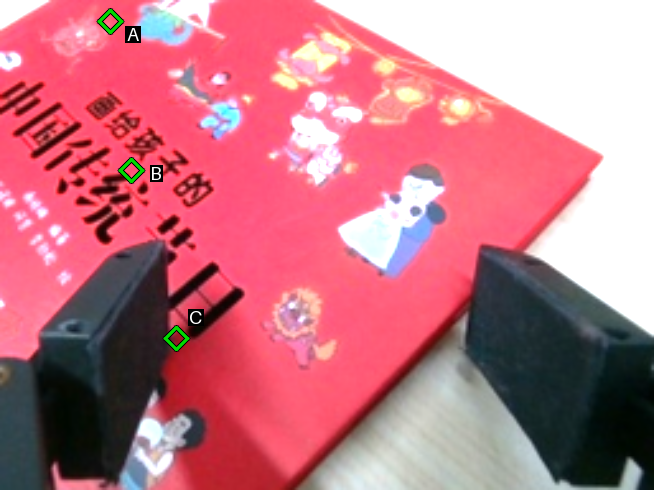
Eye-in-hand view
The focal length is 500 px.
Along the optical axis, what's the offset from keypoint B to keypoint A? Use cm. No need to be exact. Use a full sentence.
In this image, keypoint A is behind keypoint B by roughly 3 cm.
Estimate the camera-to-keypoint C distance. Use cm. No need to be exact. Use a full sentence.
Keypoint C appears at a camera distance of 10 cm.
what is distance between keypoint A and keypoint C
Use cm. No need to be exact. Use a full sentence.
In the real scene, keypoint A and keypoint C are separated by 12 cm, point to point.
